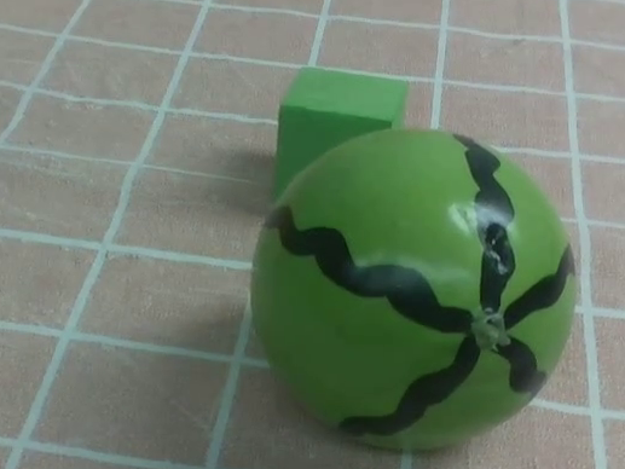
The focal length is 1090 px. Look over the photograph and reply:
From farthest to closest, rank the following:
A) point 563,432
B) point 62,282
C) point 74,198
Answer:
point 74,198 → point 62,282 → point 563,432

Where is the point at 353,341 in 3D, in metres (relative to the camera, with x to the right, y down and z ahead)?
(0.009, 0.024, 0.240)

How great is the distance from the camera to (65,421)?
0.930 ft

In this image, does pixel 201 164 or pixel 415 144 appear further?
pixel 201 164

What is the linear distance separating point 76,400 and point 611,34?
0.29 m

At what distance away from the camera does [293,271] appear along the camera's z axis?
0.25m

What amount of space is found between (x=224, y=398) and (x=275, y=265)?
0.06 meters

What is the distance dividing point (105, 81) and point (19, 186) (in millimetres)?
71

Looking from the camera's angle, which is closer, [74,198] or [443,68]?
[74,198]

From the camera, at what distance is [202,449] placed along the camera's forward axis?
0.916 feet

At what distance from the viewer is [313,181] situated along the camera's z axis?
0.26 metres

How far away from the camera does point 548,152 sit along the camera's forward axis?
396mm

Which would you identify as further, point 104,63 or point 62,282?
point 104,63

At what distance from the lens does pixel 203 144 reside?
0.39m

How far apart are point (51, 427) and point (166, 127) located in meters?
0.14

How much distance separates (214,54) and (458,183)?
21.3 cm

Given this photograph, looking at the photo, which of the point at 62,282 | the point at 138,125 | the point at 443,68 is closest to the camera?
the point at 62,282

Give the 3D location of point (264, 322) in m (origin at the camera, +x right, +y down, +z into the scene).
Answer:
(-0.012, 0.021, 0.262)

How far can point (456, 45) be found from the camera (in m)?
0.45

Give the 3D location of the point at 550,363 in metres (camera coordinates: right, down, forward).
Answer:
(0.055, 0.030, 0.254)

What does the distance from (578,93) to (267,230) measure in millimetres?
206

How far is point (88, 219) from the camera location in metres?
0.35

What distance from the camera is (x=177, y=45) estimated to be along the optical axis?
1.444 ft
